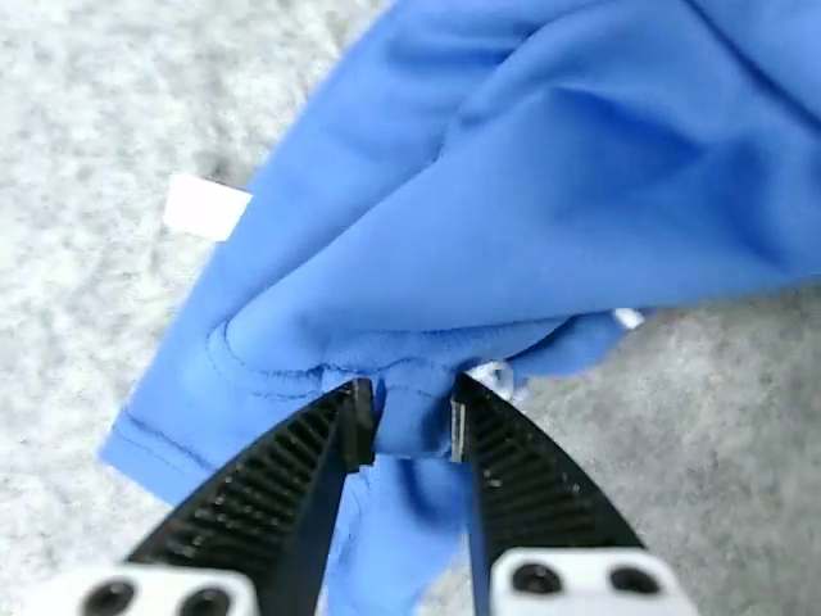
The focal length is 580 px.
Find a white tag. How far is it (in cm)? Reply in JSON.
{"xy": [205, 205], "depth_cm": 15.8}
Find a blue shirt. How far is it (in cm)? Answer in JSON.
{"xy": [513, 167], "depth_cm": 13.1}
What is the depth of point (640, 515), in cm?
16.2
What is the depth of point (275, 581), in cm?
7.8
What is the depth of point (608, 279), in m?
0.132
